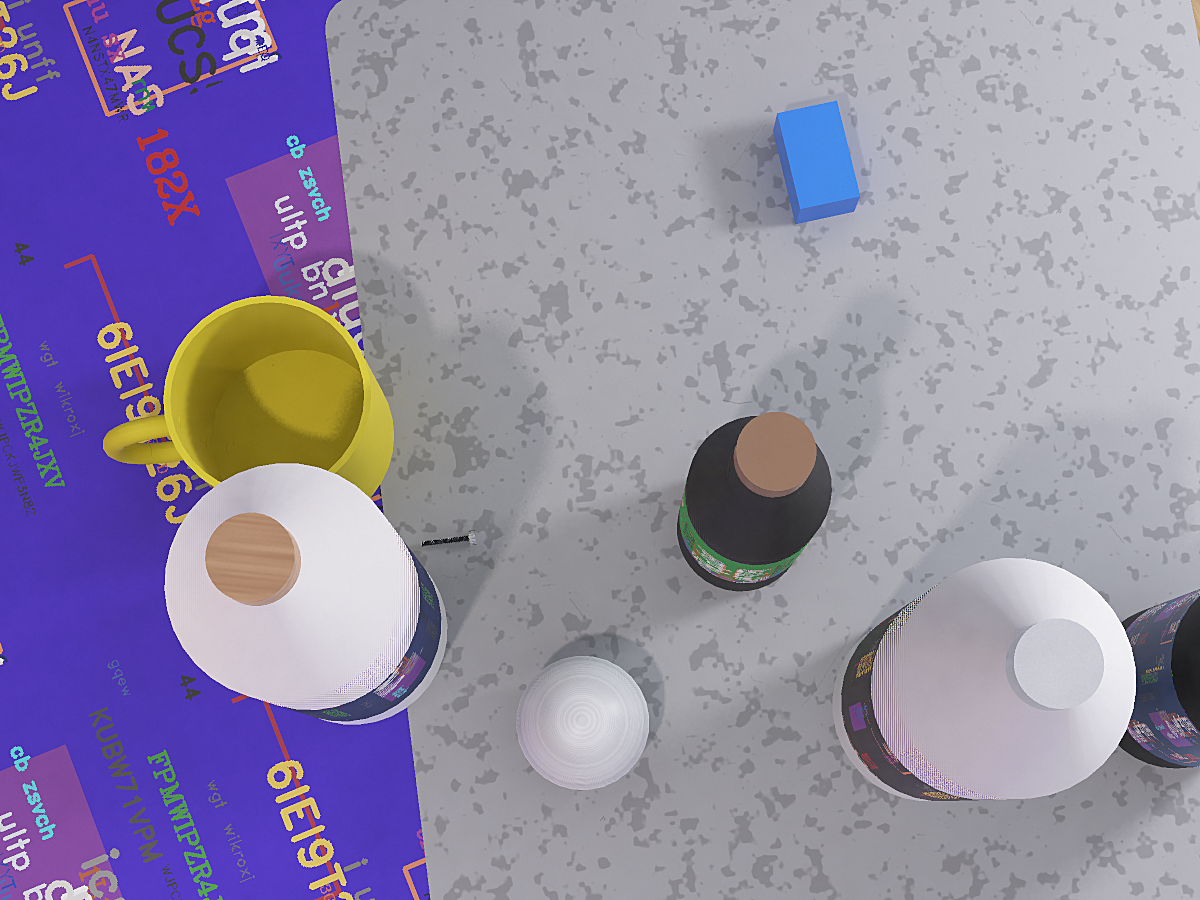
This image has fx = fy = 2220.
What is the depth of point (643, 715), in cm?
100.1
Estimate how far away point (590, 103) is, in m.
1.091
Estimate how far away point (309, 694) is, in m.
0.812
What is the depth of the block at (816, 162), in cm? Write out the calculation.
True span ≈ 5.3 cm
Endpoints: (803, 108), (829, 216)
Span in pixels = √((829 - 803)² + (216 - 108)²) = 111 px
Depth = focal length · true span / span in pixels = 2220 · 5.3 / 111 = 106.0 cm
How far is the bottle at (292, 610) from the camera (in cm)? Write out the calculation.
True span ≈ 8.6 cm
Endpoints: (208, 675), (395, 532)
Span in pixels = √((395 - 208)² + (675 - 532)²) = 235 px
Depth = focal length · true span / span in pixels = 2220 · 8.6 / 235 = 81.2 cm
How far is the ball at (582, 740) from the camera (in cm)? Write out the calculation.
True span ≈ 5.9 cm
Endpoints: (582, 656), (582, 789)
Span in pixels = 789 - 656 = 133 px
Depth = focal length · true span / span in pixels = 2220 · 5.9 / 133 = 98.5 cm
